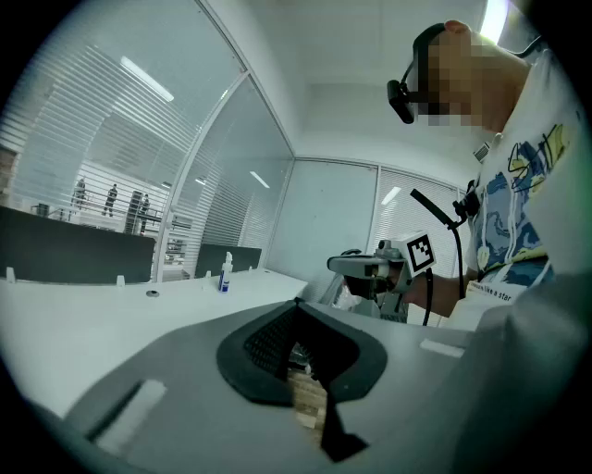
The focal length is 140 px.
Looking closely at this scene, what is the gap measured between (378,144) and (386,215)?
41.96 inches

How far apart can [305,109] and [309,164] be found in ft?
3.744

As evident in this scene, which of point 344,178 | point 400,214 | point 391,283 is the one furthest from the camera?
point 344,178

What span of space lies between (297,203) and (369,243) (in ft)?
3.304

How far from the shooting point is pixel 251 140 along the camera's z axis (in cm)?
104.2

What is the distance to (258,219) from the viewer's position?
1.437 m

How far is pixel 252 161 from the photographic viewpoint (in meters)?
1.144

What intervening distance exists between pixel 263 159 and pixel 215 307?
1.304 m

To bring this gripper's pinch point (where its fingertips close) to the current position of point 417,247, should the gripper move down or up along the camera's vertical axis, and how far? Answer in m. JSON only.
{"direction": "up", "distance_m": 0.032}

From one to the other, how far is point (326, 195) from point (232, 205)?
1.124m

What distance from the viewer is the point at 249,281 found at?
1.113 metres

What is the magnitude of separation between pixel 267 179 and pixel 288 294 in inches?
45.91

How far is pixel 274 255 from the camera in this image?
1755 mm

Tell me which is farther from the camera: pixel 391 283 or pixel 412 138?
pixel 412 138

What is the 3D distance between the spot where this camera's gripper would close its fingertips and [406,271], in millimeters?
188

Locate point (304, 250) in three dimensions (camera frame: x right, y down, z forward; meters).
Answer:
(0.107, 0.194, 1.667)

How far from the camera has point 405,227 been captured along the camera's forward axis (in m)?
1.376

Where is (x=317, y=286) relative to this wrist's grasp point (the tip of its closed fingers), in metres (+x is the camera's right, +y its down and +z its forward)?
(0.248, 0.560, 1.458)

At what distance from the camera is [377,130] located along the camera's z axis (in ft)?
5.388

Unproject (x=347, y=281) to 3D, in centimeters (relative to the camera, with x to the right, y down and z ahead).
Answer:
(9.7, 9.0, 24.7)

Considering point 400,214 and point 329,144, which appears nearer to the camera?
point 400,214

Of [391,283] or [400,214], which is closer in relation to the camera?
[391,283]

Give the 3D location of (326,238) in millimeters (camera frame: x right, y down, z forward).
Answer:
(366, 48, 1617)

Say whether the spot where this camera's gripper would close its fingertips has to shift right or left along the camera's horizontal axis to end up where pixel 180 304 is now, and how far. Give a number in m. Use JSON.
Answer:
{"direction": "left", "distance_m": 0.555}

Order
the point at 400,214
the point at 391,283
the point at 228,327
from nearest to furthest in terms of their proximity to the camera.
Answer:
1. the point at 228,327
2. the point at 391,283
3. the point at 400,214

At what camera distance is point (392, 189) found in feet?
4.821

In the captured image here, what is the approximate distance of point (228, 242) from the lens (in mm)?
1099
